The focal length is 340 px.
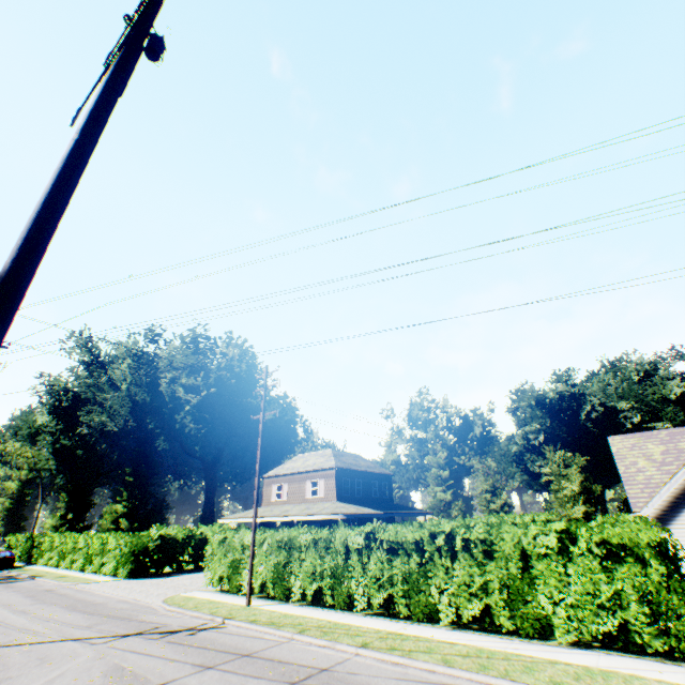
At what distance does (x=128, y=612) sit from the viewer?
51.4 feet

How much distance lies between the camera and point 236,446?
6178 centimetres

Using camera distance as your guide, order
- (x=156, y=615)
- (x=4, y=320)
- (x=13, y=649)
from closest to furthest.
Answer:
(x=4, y=320) → (x=13, y=649) → (x=156, y=615)

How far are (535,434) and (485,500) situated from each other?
12.2m

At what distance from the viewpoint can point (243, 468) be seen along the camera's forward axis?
191ft

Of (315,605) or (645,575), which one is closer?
(645,575)

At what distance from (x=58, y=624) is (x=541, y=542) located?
62.4 feet

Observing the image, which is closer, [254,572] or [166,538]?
[254,572]

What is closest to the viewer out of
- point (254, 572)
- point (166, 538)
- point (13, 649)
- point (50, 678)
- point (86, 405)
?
point (50, 678)

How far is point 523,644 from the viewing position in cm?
1008

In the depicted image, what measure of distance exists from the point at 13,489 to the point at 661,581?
10409 cm

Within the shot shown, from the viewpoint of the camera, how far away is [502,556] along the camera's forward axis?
473 inches

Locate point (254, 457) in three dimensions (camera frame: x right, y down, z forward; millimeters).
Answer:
(-15316, 19957, 59406)

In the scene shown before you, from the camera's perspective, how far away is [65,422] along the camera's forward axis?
60875mm

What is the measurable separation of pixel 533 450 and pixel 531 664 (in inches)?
2004

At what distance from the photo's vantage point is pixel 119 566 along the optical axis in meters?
25.8

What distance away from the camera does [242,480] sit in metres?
60.3

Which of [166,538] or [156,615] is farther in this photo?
[166,538]

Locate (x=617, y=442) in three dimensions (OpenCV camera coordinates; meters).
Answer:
(17.58, 6.41, 21.94)

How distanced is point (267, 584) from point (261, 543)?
1924 millimetres

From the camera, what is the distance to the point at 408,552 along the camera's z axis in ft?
44.5

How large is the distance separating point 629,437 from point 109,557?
39.0 meters

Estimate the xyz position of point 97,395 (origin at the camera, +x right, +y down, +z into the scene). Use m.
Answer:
(-42.42, 9.19, 59.41)
